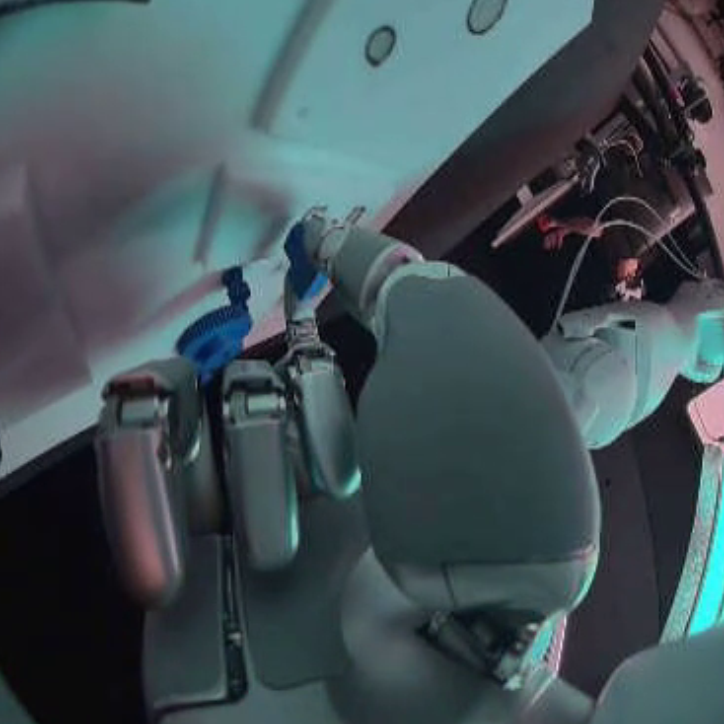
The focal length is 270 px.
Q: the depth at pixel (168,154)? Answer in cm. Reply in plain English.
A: Pixel (168,154) has a depth from the camera of 6.0 cm.
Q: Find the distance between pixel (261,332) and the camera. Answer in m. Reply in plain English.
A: Along the camera's viewing axis, pixel (261,332) is 0.279 m out.
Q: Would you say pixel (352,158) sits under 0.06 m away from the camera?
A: No.
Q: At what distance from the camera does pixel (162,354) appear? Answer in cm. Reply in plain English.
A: From the lens, pixel (162,354) is about 16.6 cm away.
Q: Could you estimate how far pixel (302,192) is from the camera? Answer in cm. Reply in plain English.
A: Measured from the camera, pixel (302,192) is 11.5 cm away.
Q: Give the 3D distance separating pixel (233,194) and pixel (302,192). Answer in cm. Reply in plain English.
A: A straight line from pixel (233,194) to pixel (302,192) would be 3.6 cm long.
